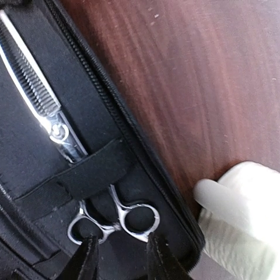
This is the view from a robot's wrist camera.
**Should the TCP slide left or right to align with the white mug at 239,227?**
Right

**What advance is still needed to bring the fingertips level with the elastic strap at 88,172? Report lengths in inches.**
1.1 in

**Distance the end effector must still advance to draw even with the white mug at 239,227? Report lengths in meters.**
0.011 m

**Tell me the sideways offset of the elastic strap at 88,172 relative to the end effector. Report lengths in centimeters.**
1.9 cm to the left

